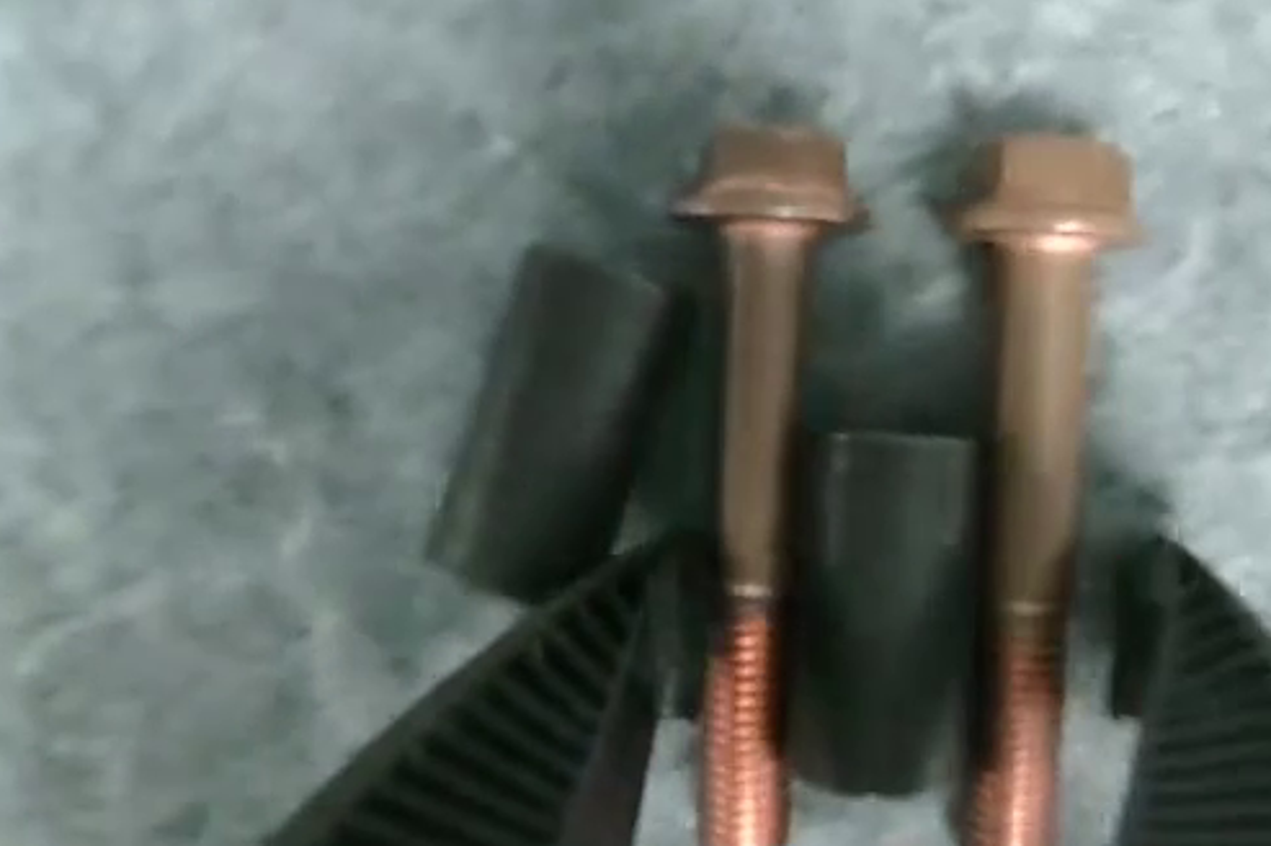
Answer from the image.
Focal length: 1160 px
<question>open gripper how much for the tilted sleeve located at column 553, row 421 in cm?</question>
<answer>Looks like 1.8 cm.</answer>
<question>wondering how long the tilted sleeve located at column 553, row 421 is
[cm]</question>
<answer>3.3 cm.</answer>
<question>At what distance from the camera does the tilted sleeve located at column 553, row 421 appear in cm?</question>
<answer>I'd say 11.2 cm.</answer>
